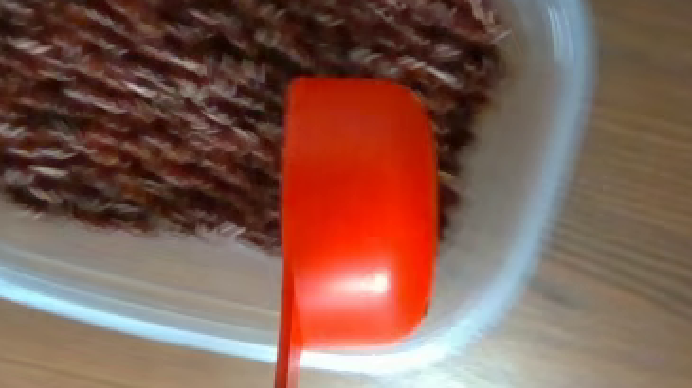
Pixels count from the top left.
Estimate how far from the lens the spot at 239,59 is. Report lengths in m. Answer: 0.17 metres.
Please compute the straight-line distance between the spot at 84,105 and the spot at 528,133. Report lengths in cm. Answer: 12 centimetres.
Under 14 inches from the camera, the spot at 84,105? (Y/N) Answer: Y.
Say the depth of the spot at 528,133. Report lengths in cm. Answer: 16 centimetres.
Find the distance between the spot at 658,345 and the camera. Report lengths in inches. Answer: 9 inches.
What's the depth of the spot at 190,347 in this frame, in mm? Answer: 232 millimetres.
